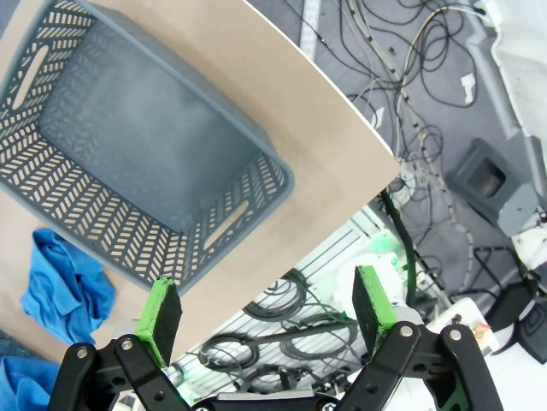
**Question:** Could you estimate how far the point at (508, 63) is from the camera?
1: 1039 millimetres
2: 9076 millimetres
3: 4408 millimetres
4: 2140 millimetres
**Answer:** 1

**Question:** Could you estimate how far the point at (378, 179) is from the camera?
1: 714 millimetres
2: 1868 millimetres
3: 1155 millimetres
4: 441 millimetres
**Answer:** 4

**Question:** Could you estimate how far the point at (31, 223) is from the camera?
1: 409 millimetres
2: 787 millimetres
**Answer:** 1

